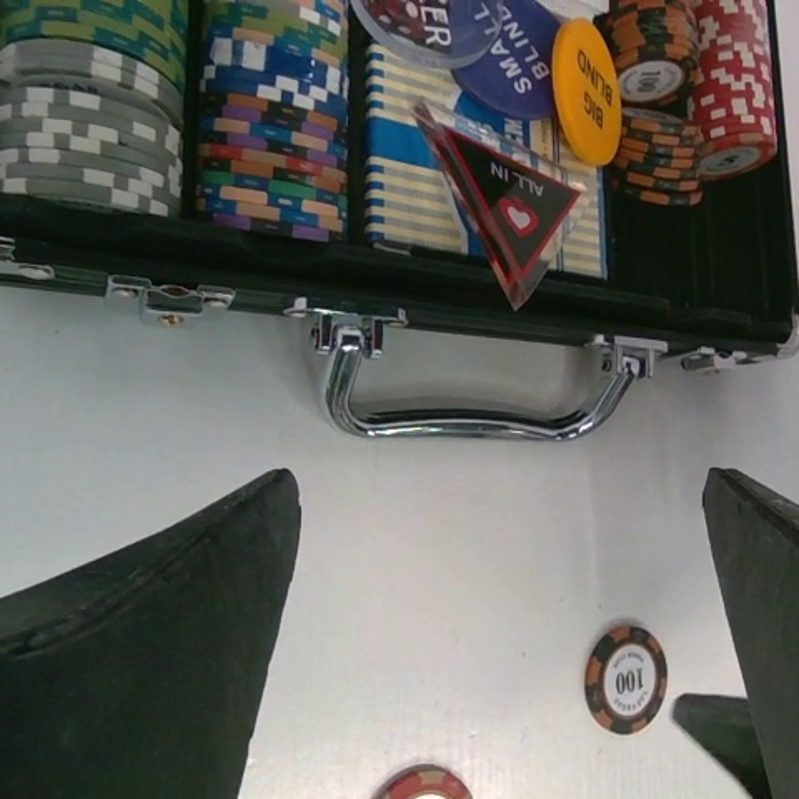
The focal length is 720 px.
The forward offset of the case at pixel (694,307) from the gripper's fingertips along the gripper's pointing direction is 130 mm.
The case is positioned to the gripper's right.
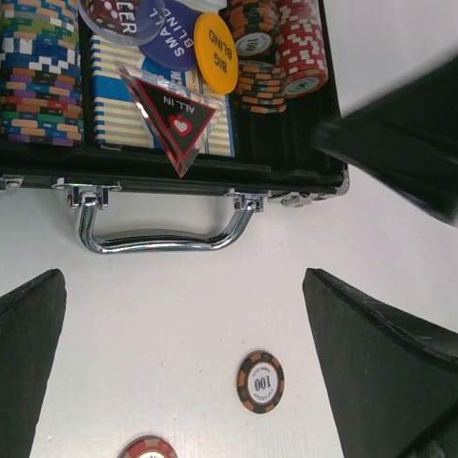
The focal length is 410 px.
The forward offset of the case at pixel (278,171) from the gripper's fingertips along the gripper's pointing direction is 119 mm.
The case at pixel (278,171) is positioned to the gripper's right.
